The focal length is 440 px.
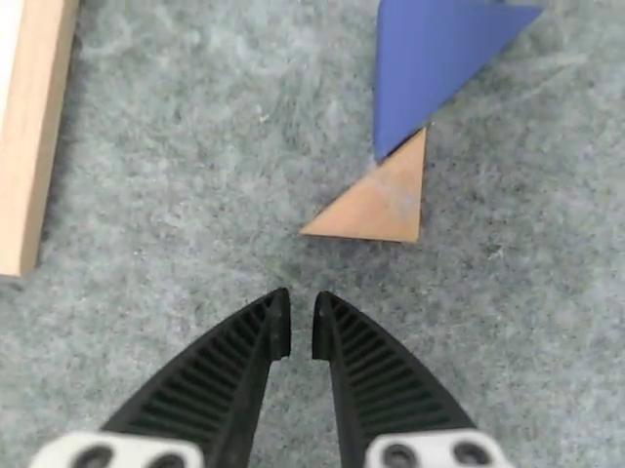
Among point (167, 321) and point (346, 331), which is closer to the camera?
point (346, 331)

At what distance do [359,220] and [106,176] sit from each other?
0.247 feet

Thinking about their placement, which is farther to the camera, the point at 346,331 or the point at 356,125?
the point at 356,125

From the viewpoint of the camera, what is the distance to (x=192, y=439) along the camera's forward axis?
7.7cm

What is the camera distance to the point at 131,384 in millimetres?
135

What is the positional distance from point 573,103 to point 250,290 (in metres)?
0.121

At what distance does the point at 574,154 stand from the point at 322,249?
89 mm

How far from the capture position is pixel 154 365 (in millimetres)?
135

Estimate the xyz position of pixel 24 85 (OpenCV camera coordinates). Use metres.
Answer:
(-0.080, -0.040, 0.118)

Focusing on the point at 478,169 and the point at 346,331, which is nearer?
the point at 346,331

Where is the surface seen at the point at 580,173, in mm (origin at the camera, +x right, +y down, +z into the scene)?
(86, -20, 147)

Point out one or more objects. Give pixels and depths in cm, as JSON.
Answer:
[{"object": "tan triangle", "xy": [381, 205], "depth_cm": 13.0}, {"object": "blue triangle", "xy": [439, 58], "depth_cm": 12.9}]

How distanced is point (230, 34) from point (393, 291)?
93 mm

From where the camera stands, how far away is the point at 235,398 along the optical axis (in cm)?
8.7

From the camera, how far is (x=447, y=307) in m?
0.145

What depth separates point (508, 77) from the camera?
14.1 centimetres

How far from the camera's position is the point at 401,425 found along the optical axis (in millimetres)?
81

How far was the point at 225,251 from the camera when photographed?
0.442 ft
